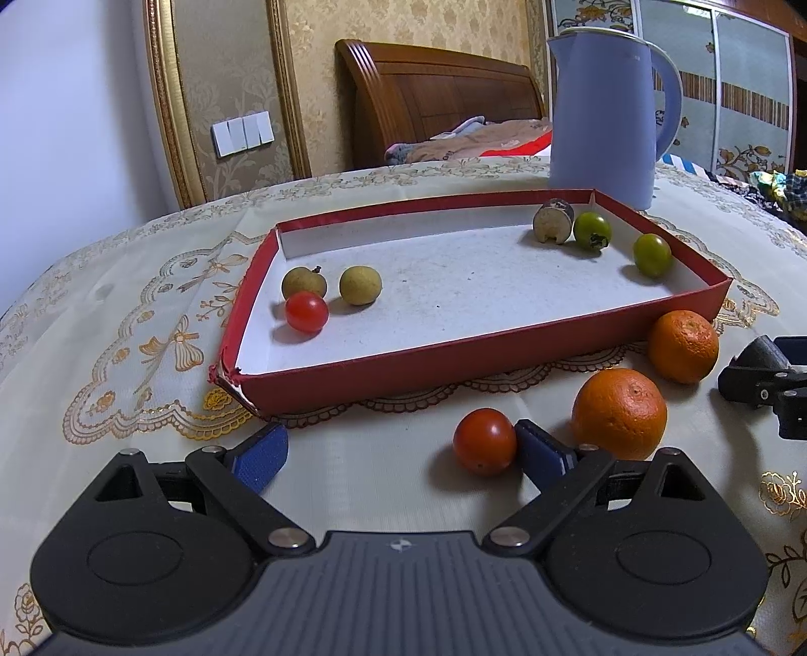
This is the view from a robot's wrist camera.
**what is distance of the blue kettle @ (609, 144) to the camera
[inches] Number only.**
13.9

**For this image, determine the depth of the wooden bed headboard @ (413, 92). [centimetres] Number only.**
118.3

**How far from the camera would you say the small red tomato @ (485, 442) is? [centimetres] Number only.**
13.1

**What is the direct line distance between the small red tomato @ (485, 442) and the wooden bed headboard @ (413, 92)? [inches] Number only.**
55.4

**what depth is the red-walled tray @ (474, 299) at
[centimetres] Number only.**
24.4

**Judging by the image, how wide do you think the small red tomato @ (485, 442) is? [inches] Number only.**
1.0

